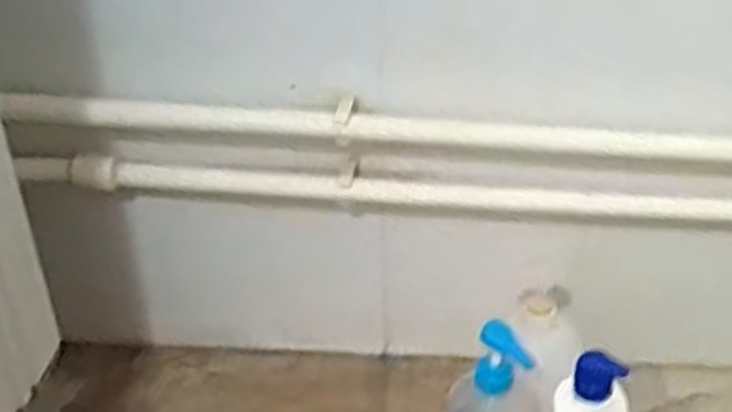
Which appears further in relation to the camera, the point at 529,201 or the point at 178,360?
the point at 178,360

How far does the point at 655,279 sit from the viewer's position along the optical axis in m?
1.063

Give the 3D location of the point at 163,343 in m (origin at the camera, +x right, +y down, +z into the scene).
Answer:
(-0.240, 0.168, 1.147)

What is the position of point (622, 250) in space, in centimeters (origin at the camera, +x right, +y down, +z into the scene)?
(30.1, 5.2, 104.5)

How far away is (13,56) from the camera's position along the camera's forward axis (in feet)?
2.666

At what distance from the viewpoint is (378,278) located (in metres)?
1.063

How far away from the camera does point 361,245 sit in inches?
40.88

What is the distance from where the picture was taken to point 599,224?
1030mm

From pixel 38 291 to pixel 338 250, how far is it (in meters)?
0.323

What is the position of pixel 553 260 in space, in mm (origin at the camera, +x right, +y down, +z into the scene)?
(220, 64, 1055)

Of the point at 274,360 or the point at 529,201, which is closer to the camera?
the point at 529,201

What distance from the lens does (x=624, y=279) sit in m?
1.065

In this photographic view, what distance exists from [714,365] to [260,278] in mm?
567

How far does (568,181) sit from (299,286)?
0.331 metres

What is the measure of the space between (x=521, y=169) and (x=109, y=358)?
1.755ft

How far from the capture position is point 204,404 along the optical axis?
3.532 ft

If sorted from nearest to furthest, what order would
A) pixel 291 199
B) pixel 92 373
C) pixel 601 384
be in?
pixel 601 384
pixel 291 199
pixel 92 373

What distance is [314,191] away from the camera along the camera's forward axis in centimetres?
99.1

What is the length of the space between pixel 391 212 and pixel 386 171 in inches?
2.30

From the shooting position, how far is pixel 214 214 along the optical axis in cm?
101.7

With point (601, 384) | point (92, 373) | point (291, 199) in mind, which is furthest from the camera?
point (92, 373)

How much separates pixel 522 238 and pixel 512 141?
0.128 meters

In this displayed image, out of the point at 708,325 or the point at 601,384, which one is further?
the point at 708,325
